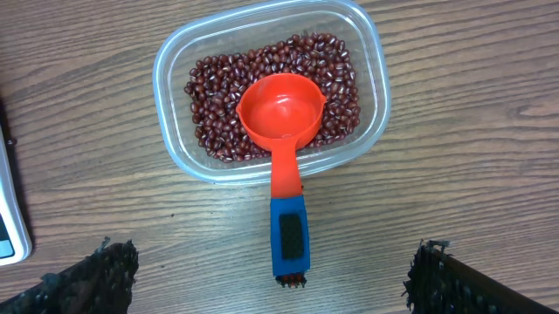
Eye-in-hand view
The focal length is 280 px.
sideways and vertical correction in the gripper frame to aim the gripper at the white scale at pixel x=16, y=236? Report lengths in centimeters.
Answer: 24.4cm left / 10.7cm down
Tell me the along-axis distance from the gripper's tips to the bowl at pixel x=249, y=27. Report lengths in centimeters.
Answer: 15.0cm
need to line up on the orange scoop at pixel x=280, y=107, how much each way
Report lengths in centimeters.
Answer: 0.2cm right / 0.9cm up
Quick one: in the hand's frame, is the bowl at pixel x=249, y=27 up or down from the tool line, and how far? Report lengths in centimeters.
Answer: 7.1cm up
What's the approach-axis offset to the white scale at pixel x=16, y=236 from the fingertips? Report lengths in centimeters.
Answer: 13.3cm
